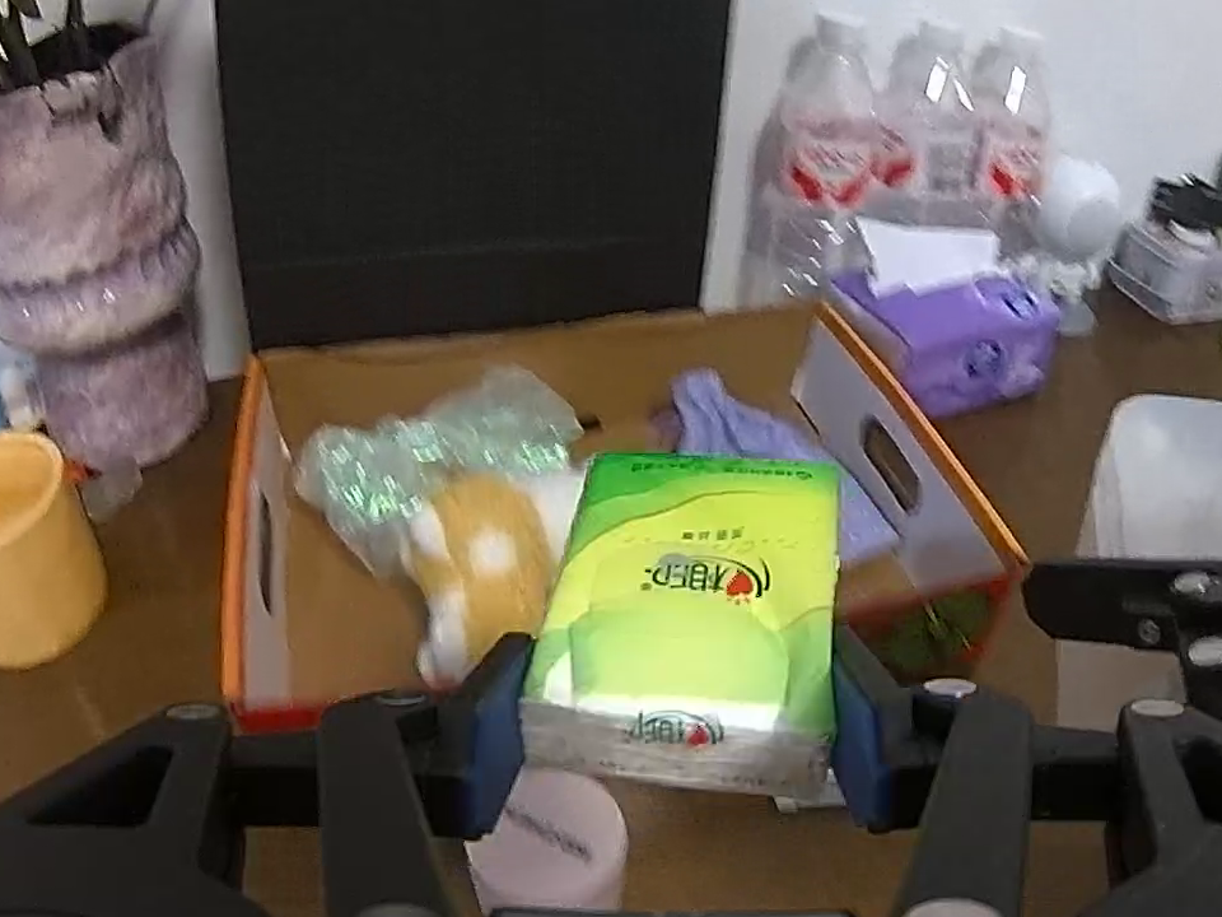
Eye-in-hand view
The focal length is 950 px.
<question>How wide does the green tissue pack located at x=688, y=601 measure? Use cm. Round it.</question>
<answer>4</answer>
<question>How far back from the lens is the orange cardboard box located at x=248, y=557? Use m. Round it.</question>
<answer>0.37</answer>
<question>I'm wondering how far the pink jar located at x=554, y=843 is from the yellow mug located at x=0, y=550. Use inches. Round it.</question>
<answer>11</answer>
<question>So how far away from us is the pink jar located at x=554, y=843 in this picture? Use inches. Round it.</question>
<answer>12</answer>
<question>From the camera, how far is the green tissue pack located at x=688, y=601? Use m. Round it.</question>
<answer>0.15</answer>
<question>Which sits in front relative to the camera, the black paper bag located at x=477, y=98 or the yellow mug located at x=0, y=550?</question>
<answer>yellow mug</answer>
